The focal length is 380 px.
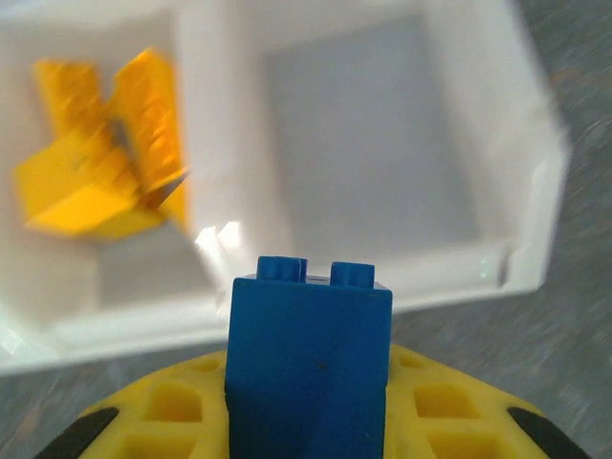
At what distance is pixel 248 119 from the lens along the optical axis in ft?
0.560

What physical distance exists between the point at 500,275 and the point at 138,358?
0.196 meters

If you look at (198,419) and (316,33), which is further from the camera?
(316,33)

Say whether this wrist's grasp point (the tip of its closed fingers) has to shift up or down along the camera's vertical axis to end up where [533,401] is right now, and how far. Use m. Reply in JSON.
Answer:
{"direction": "down", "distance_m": 0.046}

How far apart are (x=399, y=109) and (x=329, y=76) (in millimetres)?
48

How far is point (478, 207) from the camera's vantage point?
18.7 cm

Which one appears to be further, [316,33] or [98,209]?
[316,33]

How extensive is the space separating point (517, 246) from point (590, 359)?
0.257ft

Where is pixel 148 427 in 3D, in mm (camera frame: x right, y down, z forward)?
(-25, 31, 58)

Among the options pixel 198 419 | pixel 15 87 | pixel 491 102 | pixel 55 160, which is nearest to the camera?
pixel 198 419

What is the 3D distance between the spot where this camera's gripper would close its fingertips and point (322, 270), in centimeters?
10.3

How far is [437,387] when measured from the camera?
2.76 inches

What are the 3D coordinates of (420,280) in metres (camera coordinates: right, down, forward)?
(0.046, 0.023, 0.155)

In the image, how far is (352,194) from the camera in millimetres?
208

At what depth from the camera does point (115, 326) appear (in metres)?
0.175

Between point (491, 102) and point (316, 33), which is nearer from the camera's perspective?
point (491, 102)

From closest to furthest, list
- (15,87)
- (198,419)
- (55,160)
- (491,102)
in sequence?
(198,419) → (491,102) → (55,160) → (15,87)

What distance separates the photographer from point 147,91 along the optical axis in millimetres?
193

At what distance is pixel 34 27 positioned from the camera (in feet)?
0.629

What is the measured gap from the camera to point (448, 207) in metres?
0.197

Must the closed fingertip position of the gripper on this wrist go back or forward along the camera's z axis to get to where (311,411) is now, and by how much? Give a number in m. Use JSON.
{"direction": "back", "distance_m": 0.023}

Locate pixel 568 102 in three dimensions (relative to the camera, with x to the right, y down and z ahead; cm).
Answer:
(14.0, -6.7, 20.0)

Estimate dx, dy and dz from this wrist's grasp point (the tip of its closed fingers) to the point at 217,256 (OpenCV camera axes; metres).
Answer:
(-0.036, -0.024, 0.050)

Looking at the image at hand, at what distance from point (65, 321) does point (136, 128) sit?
0.332 ft

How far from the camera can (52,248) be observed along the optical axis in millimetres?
195

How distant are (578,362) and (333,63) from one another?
20.5 centimetres

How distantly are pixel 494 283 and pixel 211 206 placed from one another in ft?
0.388
